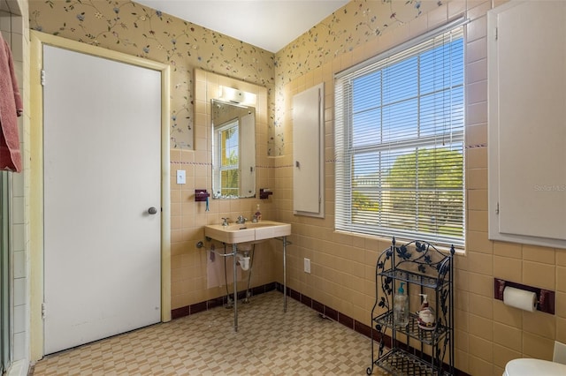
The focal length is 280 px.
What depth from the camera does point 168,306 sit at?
2.38 m

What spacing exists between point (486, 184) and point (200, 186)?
215cm

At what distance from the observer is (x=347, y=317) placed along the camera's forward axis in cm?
229

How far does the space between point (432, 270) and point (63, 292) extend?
8.20 ft

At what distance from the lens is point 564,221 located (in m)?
1.24

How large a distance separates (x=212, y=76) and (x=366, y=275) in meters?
2.23

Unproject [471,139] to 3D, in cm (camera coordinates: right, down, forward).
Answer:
(105, -27, 154)

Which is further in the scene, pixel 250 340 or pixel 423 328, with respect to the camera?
pixel 250 340

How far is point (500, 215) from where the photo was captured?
143 centimetres

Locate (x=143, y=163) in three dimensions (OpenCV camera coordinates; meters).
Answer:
(-1.14, -0.20, 2.28)

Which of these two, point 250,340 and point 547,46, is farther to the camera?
point 250,340

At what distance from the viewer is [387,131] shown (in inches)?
79.9

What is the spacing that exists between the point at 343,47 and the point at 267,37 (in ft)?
2.90

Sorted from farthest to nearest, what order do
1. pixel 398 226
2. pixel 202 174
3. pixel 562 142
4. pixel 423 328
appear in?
pixel 202 174 → pixel 398 226 → pixel 423 328 → pixel 562 142

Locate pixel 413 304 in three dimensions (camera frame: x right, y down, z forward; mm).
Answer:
(862, 774, 1837)

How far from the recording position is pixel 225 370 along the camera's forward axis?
5.77 feet

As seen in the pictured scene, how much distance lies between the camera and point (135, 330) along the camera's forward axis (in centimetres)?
224

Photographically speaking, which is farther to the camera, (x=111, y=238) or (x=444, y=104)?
(x=111, y=238)

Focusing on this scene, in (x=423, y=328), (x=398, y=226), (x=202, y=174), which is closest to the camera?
(x=423, y=328)

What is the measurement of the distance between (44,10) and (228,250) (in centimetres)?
229

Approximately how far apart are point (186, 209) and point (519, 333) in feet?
7.84

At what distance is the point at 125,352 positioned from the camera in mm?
1954

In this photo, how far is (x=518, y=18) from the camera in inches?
53.5
